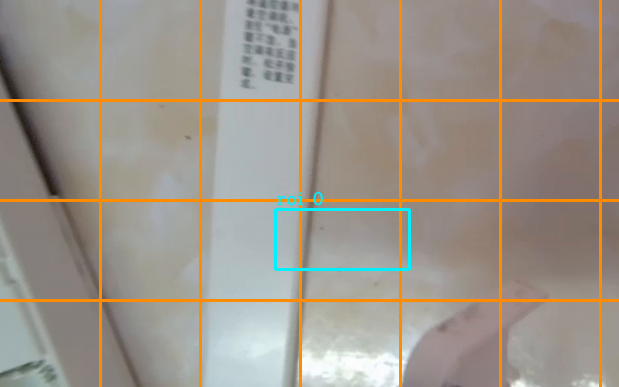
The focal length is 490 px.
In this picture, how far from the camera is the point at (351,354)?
The distance between the lens and the point at (351,354) is 15.1 centimetres.
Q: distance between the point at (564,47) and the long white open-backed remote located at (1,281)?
In the real scene, the point at (564,47) and the long white open-backed remote located at (1,281) are separated by 16.4 centimetres, point to point.
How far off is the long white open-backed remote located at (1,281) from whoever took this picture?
The camera is separated from the long white open-backed remote located at (1,281) by 15.9 centimetres.
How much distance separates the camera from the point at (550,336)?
The point at (550,336) is at a depth of 12.8 centimetres.
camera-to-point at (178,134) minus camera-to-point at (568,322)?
How much farther the point at (178,134) is than the point at (568,322) from the camera: 3.1 centimetres.
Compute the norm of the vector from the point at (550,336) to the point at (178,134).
The 3D distance between the point at (550,336) and the point at (178,134) comes to 12.1 centimetres.
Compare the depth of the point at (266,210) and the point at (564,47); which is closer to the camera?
Out of the point at (266,210) and the point at (564,47), closest to the camera is the point at (564,47).
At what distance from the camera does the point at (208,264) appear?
The point at (208,264) lies at roughly 16.2 centimetres from the camera.
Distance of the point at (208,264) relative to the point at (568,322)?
The vector from the point at (568,322) to the point at (208,264) has a length of 10.7 centimetres.
